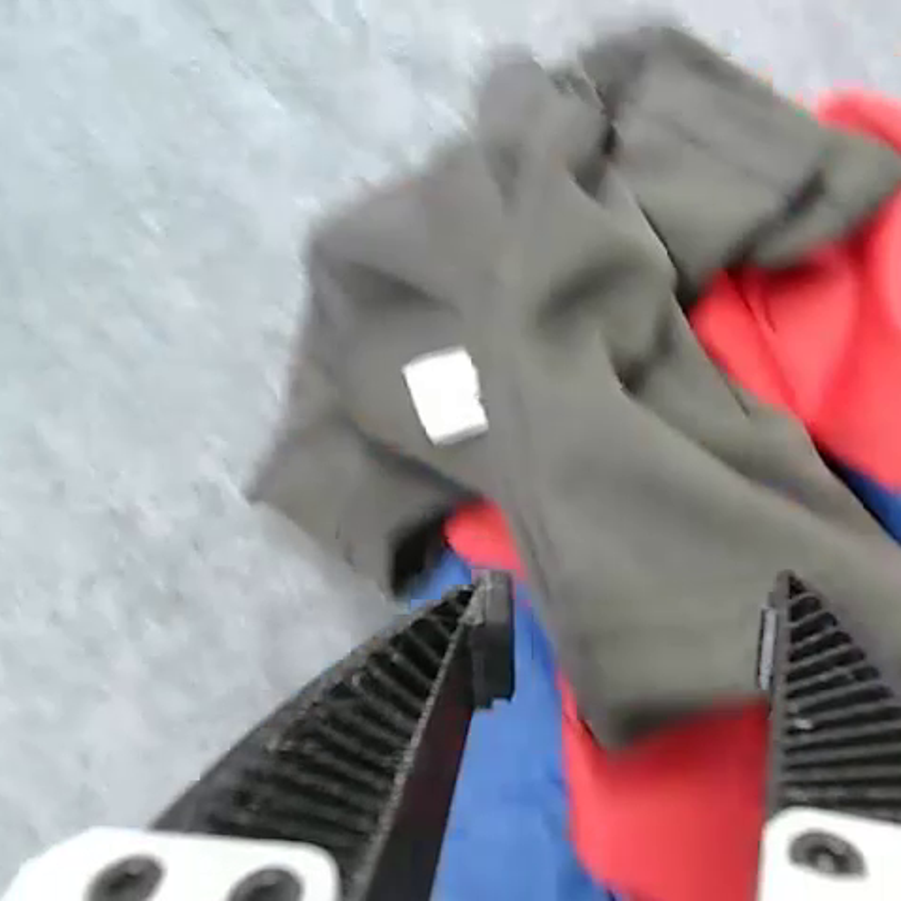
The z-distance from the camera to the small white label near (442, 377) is nineteen centimetres.
